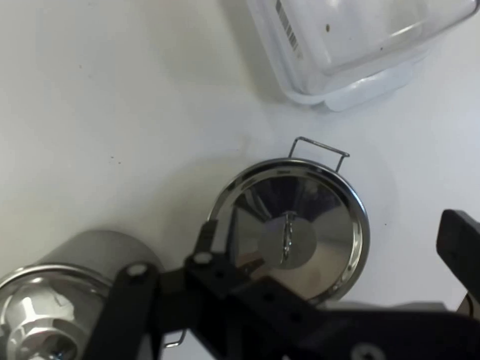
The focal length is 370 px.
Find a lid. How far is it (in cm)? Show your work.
Pixel: (299, 230)
Endpoints: (221, 193), (366, 254)
Apparent size = √((366 − 221)² + (254 − 193)²) = 157 px
True size ≈ 9.3 cm
Distance = focal length × true size / apparent size = 370 × 9.3 / 157 = 21.9 cm
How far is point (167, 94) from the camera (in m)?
0.244
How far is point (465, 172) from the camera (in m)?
0.254
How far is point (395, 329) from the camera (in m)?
0.091
